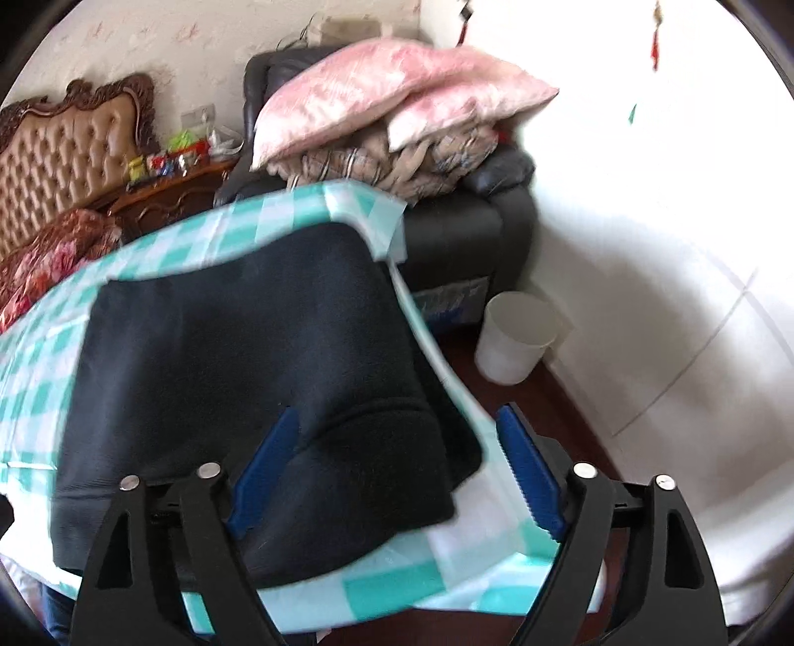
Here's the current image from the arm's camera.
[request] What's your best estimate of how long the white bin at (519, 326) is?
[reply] Probably 30.5 centimetres.
